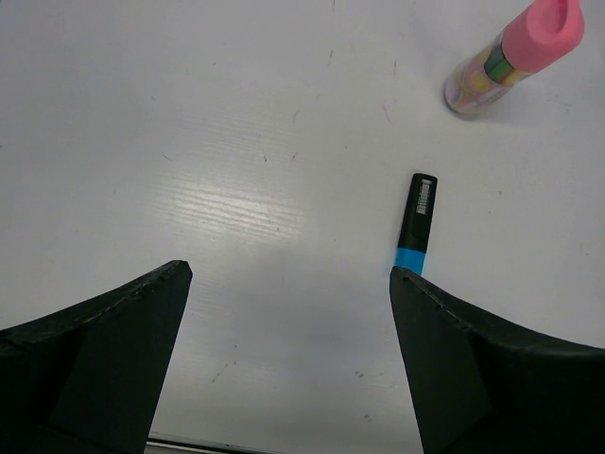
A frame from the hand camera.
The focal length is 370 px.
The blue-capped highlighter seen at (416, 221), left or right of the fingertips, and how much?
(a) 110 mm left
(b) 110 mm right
(b)
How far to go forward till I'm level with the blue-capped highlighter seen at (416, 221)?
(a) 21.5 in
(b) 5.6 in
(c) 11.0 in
(b)
